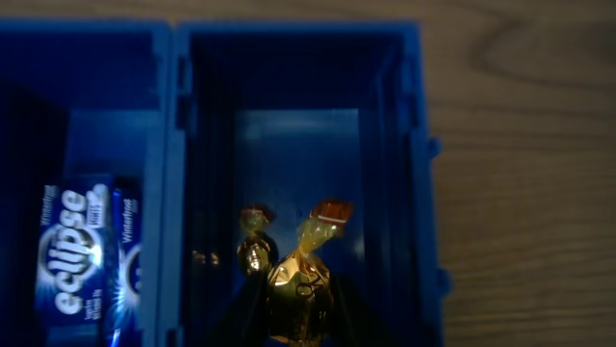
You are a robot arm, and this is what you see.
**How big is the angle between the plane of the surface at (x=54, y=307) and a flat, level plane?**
13°.

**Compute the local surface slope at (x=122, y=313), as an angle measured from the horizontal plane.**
15°.

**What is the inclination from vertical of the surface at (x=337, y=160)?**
88°.

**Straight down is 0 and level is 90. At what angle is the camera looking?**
11°.

